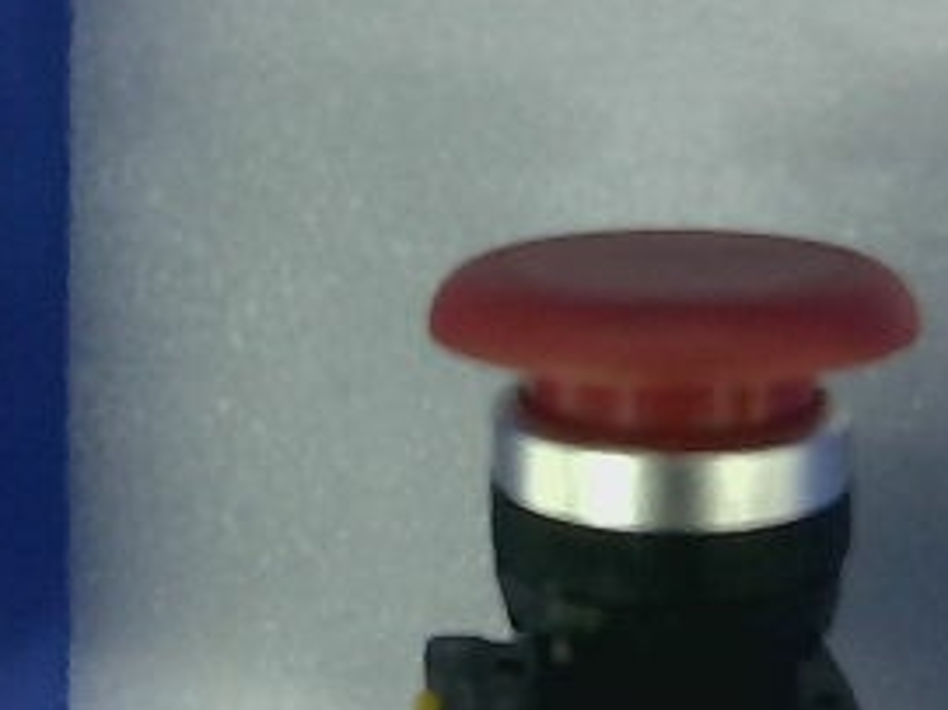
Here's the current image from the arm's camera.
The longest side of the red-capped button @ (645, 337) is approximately 3.8 centimetres.
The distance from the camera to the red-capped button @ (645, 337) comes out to 12.3 centimetres.
